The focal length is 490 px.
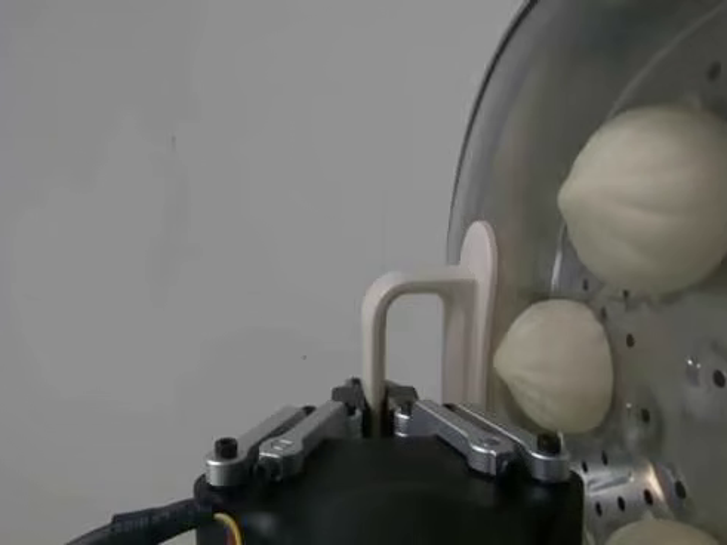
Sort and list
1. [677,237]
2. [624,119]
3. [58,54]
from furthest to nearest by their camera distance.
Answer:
[58,54], [624,119], [677,237]

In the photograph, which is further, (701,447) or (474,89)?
(474,89)

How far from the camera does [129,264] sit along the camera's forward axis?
0.52 metres

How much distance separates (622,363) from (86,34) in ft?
1.82

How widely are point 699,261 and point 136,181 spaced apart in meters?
0.49

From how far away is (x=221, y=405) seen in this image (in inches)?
21.47

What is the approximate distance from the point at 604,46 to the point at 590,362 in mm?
155

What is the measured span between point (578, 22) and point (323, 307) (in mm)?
378

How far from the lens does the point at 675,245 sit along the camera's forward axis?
192 mm

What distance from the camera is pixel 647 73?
0.24 meters

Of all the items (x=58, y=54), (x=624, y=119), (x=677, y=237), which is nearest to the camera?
(x=677, y=237)

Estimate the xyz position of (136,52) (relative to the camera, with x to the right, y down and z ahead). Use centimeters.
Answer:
(-22.9, -22.2, 48.4)

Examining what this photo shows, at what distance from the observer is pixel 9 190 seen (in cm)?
50.3

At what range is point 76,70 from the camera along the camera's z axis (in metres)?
0.49

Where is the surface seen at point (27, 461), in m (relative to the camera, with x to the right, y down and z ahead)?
(-0.390, 0.219, 0.542)

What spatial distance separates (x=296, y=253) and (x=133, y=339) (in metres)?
0.20

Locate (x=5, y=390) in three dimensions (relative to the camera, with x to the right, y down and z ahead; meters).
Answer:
(-0.408, 0.134, 0.531)

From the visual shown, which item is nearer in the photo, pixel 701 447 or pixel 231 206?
pixel 701 447

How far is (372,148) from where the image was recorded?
1.692ft

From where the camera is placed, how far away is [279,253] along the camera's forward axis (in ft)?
1.73

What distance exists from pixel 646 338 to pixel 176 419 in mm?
482

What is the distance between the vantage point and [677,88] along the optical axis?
224mm

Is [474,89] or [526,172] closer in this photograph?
[526,172]
